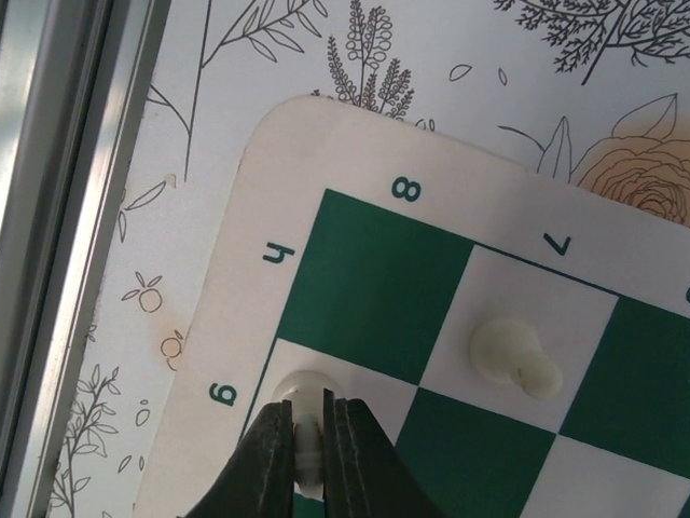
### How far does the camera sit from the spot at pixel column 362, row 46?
Approx. 10.4 cm

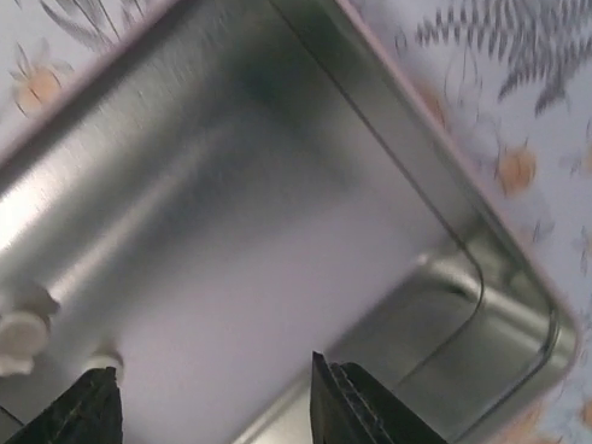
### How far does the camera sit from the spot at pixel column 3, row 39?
Approx. 16.4 cm

